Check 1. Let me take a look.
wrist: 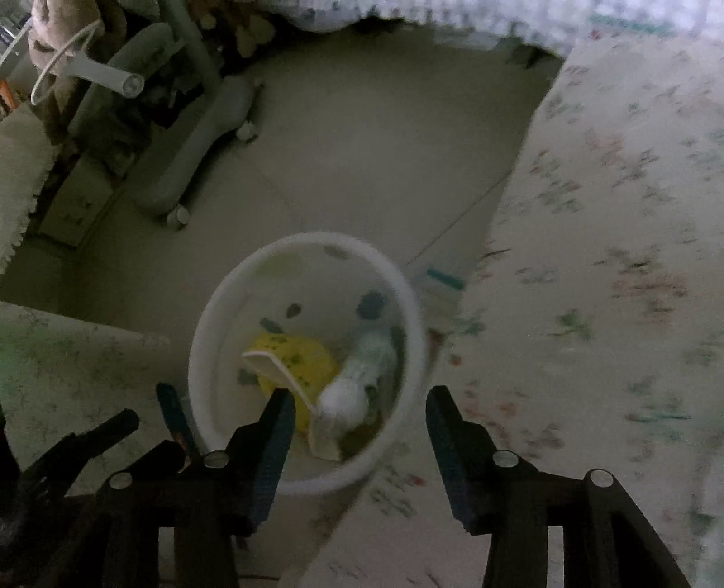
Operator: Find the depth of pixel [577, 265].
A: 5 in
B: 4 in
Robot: A: 5 in
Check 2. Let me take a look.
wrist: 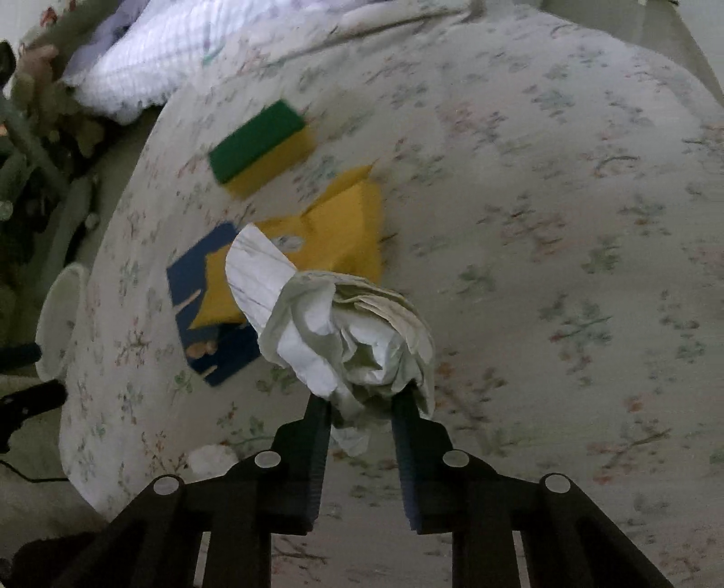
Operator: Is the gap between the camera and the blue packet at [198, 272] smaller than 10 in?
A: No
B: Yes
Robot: B: Yes
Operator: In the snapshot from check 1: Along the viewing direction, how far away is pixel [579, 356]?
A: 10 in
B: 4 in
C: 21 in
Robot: B: 4 in
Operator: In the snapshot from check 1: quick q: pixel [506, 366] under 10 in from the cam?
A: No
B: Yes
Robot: B: Yes
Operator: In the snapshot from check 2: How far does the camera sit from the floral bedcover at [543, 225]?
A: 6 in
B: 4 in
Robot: A: 6 in
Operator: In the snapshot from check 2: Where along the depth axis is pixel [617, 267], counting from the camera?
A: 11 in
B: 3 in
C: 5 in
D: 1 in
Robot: C: 5 in
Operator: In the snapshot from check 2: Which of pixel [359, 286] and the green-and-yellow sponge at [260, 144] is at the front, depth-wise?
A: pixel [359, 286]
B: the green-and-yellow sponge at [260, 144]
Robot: A: pixel [359, 286]
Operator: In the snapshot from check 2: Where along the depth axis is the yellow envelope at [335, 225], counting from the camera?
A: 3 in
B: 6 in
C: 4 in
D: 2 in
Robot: B: 6 in
